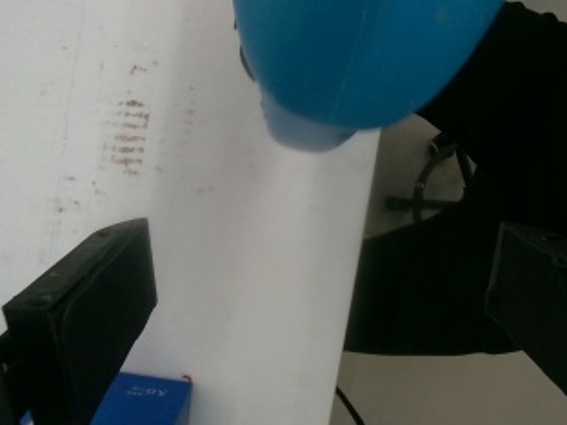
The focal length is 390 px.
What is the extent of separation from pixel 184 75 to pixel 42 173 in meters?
0.166

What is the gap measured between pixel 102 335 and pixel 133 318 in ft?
0.048

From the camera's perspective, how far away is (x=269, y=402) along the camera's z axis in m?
0.400

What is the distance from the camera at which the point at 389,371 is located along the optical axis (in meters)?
1.043

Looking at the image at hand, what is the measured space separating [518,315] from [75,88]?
15.99 inches

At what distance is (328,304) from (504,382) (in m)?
0.938

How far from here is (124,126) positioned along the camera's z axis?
375mm

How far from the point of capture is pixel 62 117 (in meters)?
0.372

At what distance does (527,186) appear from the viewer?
44.1cm

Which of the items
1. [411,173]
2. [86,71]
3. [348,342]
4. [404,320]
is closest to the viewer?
[86,71]

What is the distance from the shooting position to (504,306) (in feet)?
0.296

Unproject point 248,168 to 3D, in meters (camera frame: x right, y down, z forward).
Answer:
(-0.035, -0.044, 0.385)

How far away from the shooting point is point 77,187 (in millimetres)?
376

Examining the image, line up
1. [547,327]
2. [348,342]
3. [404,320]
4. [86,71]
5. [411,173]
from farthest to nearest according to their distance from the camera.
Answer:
1. [411,173]
2. [348,342]
3. [404,320]
4. [86,71]
5. [547,327]

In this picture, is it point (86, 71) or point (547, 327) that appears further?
point (86, 71)

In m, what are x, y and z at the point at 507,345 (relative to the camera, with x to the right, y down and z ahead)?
(0.281, 0.167, 0.494)

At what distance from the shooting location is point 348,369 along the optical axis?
1035 mm

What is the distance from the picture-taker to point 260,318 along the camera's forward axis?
0.395 m

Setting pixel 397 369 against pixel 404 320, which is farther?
pixel 397 369

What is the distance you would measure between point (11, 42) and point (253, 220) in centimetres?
28.6

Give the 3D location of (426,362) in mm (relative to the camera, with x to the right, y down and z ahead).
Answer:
(379, 399, 1048)

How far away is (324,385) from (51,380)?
379mm

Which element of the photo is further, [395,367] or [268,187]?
[395,367]
